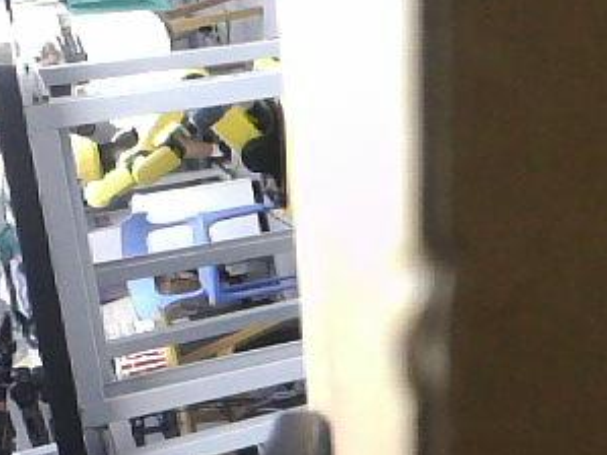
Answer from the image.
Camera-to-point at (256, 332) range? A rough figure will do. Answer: 7 feet or so.
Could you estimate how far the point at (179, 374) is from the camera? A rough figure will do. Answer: 6 feet from the camera.
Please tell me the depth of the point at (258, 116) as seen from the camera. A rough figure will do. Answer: Its depth is about 10 feet.
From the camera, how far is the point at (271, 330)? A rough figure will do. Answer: Around 7 feet.
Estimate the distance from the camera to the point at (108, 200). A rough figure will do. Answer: The point at (108, 200) sits about 10 feet away.
